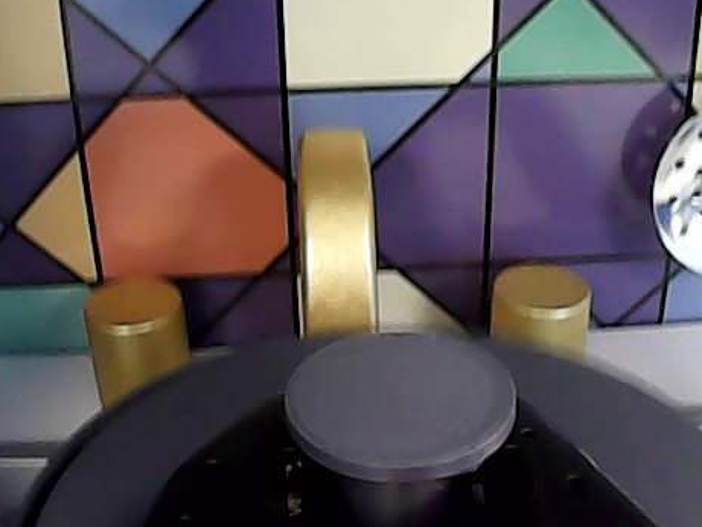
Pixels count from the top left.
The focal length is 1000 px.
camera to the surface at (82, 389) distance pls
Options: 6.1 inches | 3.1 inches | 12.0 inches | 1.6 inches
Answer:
12.0 inches
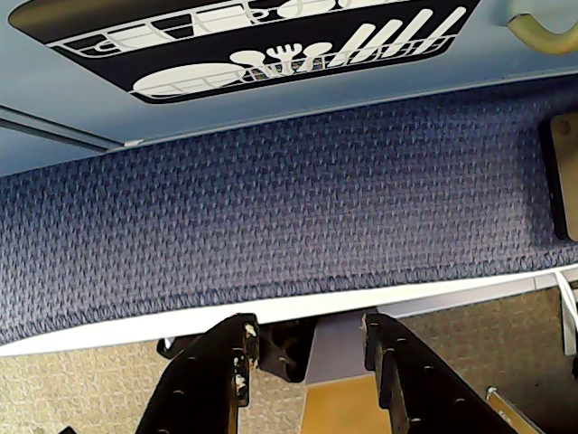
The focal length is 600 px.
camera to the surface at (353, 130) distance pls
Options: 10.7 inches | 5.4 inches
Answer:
10.7 inches
